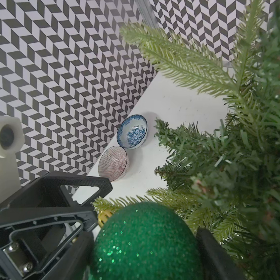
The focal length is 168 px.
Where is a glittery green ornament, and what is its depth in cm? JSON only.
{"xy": [145, 245], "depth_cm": 6.8}
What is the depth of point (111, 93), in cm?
68.8
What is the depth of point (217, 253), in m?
0.072
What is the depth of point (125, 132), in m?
0.637
